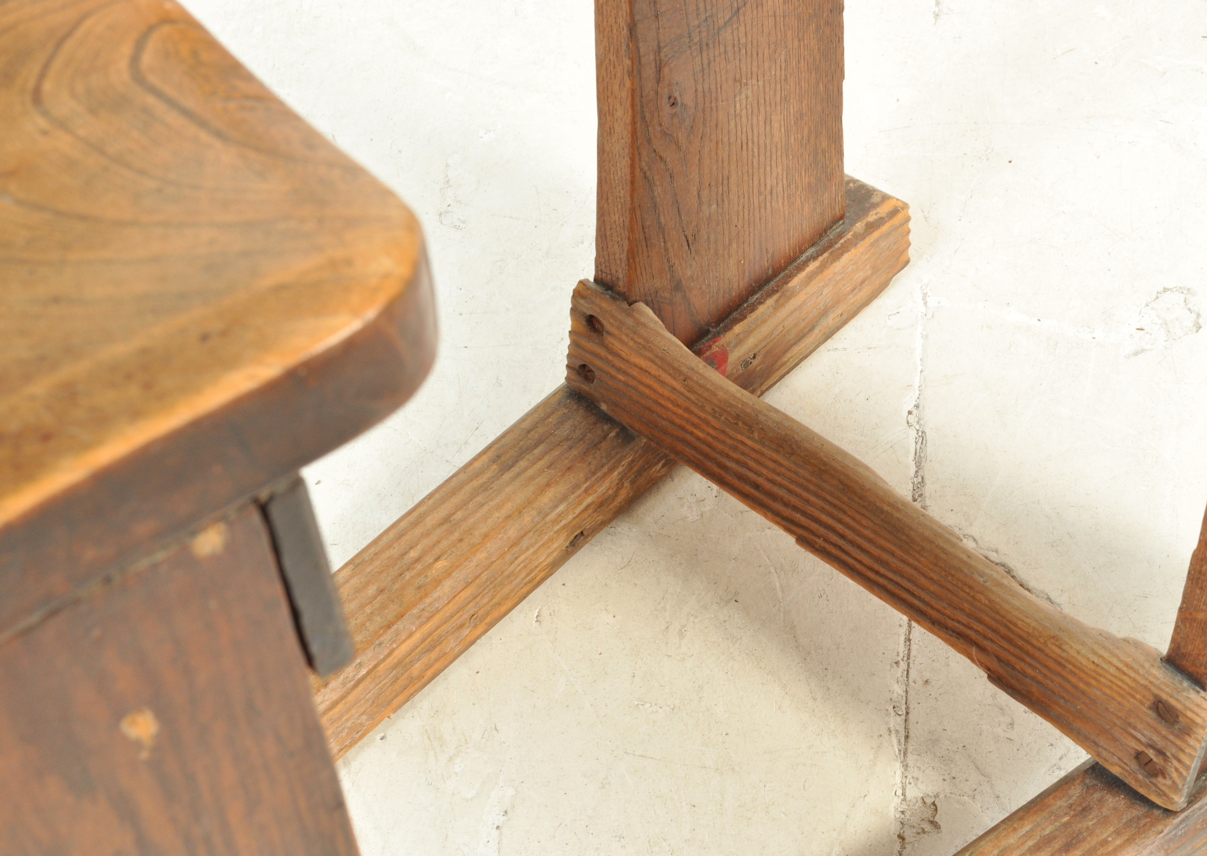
The real-world width of the wooden foot block near x=566, y=483 is close to 62 millimetres.
Relative to the camera, the wooden foot block near x=566, y=483 sits at a depth of 932 millimetres.
